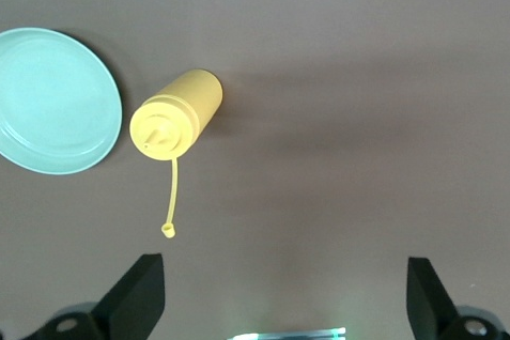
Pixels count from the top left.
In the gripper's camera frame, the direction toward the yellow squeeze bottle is up.
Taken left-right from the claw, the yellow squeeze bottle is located 5 inches left.
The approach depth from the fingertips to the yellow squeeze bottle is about 9 inches.
